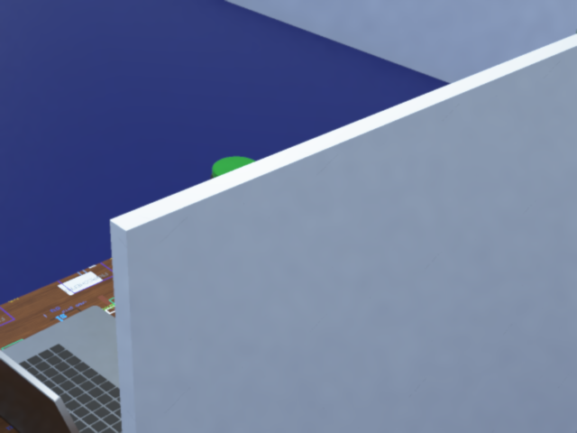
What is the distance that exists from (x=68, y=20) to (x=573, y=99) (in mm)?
4011

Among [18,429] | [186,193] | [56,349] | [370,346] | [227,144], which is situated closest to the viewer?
[186,193]

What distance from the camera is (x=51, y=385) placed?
4.775 feet

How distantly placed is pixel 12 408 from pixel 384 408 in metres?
0.470

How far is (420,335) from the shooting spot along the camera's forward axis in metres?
1.148

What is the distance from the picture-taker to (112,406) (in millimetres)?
1423

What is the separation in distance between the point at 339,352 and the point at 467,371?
0.267m

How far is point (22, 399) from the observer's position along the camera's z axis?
48.56 inches

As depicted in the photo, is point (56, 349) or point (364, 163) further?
point (56, 349)

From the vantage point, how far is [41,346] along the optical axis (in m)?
1.529

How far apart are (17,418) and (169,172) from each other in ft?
7.770

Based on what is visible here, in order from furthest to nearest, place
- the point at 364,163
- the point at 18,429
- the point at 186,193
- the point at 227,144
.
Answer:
the point at 227,144
the point at 18,429
the point at 364,163
the point at 186,193

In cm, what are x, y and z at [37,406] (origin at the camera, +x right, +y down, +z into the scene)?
(-27.9, 21.1, 120.0)

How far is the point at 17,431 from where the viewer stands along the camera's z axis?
139.0 centimetres

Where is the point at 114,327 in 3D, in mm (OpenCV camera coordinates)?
(-253, 162, 1574)

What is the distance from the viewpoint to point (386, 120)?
0.963 meters

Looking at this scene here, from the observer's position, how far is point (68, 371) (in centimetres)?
148.3

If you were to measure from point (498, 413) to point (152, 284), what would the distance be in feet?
2.237

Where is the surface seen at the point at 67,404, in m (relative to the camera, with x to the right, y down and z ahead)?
(-0.292, 0.248, 1.423)

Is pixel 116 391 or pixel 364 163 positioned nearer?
pixel 364 163

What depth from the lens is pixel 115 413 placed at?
1411mm

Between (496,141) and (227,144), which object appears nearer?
(496,141)

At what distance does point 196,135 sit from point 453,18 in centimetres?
116.7
